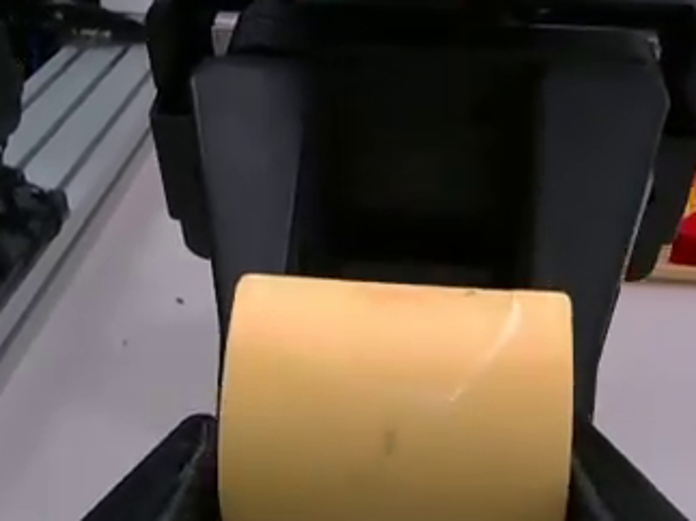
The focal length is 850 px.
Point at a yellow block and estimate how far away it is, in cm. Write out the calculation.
Position in the image: (399, 405)
Opposite edges: (218, 468), (569, 468)
Span in the image = 569 - 218 = 351 px
Physical span ≈ 3.1 cm
Depth = focal length * physical span / span in the image = 850 * 3.1 / 351 = 7.5 cm
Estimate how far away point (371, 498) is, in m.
0.08
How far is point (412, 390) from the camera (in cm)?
7.5
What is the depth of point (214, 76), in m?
0.13
